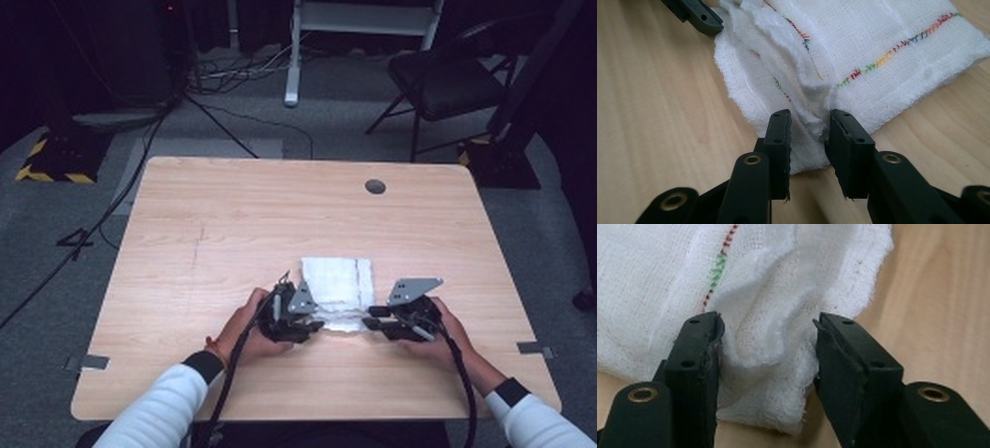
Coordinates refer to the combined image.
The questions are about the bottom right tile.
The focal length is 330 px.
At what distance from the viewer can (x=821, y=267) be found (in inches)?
4.48

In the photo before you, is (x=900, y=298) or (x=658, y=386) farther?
(x=900, y=298)

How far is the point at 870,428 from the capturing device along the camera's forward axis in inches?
2.88

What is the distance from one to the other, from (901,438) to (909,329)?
0.198 feet

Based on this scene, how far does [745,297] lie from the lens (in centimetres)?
10.1

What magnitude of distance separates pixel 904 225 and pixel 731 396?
0.339ft

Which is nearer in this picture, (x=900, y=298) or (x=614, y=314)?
(x=614, y=314)

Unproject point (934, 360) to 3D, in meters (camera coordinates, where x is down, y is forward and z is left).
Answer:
(0.008, 0.119, -0.046)

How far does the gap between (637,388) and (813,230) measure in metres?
0.079

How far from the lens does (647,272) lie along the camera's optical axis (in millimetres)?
103

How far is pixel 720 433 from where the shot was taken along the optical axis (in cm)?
10.2

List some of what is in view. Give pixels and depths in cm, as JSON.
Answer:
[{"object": "cloth", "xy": [610, 259], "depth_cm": 10.4}]

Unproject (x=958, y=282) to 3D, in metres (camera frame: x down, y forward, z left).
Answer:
(-0.020, 0.134, -0.060)

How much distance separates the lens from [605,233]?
10.9cm

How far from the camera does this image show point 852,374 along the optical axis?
0.247 feet

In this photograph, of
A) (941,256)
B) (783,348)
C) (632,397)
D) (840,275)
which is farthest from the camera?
(941,256)

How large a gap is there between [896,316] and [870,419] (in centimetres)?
6.3

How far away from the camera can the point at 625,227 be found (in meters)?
0.112
